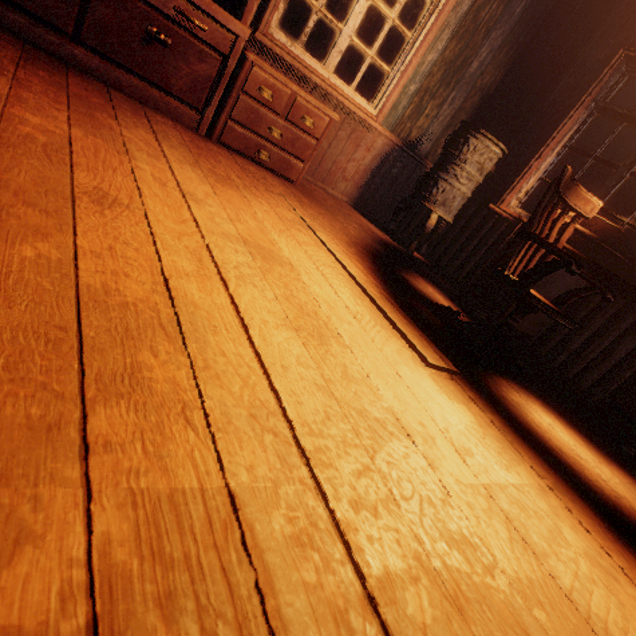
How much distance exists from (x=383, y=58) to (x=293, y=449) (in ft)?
49.6

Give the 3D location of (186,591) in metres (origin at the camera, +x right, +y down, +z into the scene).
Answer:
(-0.19, 0.40, 0.59)

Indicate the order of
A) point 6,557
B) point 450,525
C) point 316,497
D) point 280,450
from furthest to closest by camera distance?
1. point 450,525
2. point 280,450
3. point 316,497
4. point 6,557

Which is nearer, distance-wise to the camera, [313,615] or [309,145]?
[313,615]

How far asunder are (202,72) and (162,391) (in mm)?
3141

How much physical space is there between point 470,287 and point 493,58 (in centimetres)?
278

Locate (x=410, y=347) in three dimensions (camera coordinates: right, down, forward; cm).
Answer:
(45, 15, 210)

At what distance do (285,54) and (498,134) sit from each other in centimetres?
251

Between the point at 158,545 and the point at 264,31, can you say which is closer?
the point at 158,545

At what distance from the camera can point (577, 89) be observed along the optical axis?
4.42 metres

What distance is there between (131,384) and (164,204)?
45.4 inches

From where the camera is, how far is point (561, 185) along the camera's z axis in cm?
278

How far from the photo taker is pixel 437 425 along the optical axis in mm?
1557

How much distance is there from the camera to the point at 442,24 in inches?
177

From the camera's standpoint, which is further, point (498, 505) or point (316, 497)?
point (498, 505)

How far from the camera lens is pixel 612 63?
4144mm

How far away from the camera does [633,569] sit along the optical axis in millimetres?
1502

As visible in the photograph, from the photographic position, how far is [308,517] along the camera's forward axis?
2.76ft

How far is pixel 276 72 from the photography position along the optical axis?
11.3 feet

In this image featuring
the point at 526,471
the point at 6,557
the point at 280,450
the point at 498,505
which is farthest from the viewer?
the point at 526,471

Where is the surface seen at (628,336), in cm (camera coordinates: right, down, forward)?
(247, 17, 351)

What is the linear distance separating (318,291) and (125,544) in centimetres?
152

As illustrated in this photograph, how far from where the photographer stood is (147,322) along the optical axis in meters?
1.08
